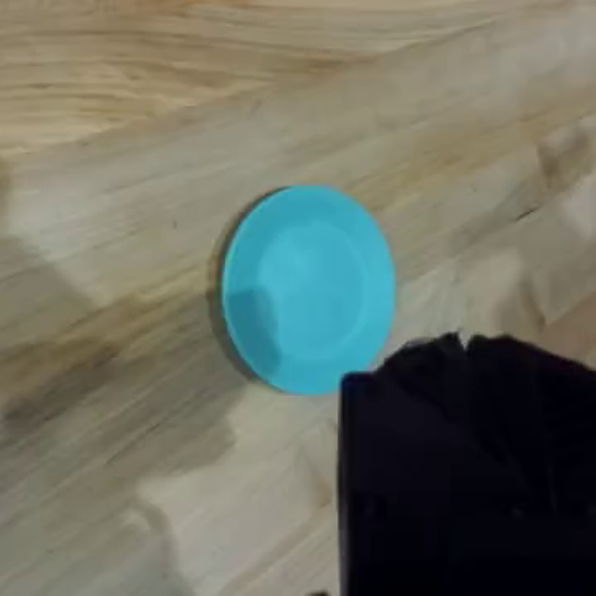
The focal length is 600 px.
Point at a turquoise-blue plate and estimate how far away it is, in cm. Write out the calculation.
Pixel: (307, 278)
Endpoints: (307, 186), (307, 394)
Size in the image = 394 - 186 = 208 px
Physical size ~ 11.6 cm
Depth = focal length * physical size / size in the image = 600 * 11.6 / 208 = 33.5 cm
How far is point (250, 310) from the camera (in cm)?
31.5
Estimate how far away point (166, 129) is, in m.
0.291
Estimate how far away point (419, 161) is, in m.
0.390
